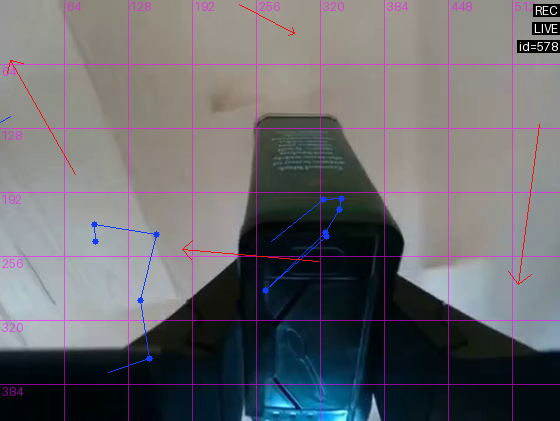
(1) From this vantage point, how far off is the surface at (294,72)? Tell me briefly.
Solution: Approximately 16.6 cm.
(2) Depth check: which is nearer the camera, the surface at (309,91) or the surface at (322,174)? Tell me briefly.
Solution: That's the surface at (322,174).
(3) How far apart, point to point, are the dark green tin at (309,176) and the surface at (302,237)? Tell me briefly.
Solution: Approximately 2.4 cm.
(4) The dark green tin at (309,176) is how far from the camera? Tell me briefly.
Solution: It's roughly 9.3 cm from the lens.
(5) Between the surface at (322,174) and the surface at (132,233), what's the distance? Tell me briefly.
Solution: They're about 13.4 cm apart.
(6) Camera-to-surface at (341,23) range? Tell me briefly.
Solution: 15.9 cm.
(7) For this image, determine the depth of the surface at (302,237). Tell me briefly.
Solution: Roughly 7.3 cm.
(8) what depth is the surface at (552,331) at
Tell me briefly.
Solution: Roughly 26.0 cm from the viewpoint.
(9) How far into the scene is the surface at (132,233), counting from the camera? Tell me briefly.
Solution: About 19.4 cm.
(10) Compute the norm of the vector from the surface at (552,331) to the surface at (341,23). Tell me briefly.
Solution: roughly 24.7 cm
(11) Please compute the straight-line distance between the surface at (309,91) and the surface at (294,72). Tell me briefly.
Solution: approx 1.1 cm
